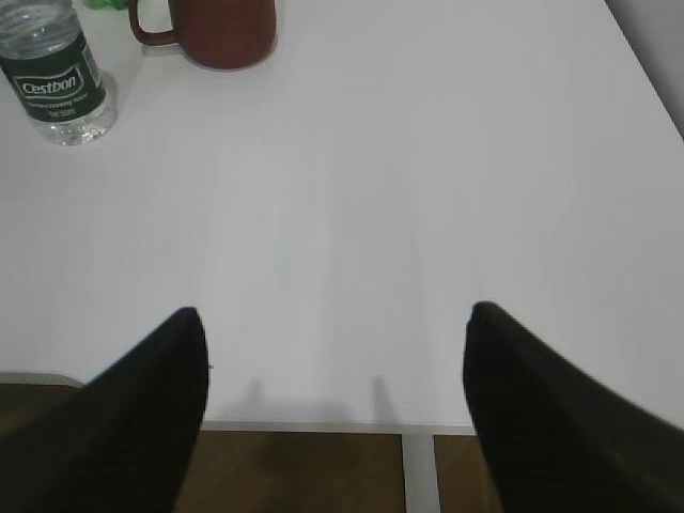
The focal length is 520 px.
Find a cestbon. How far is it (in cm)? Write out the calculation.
Position in the image: (59, 80)
Endpoints: (11, 85), (90, 50)
Span in the image = √((90 - 11)² + (85 - 50)²) = 86 px
Actual span ≈ 5.2 cm
Depth = focal length · actual span / span in the image = 520 · 5.2 / 86 = 31.4 cm
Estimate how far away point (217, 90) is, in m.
0.421
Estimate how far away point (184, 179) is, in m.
0.367
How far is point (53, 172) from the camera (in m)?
0.369
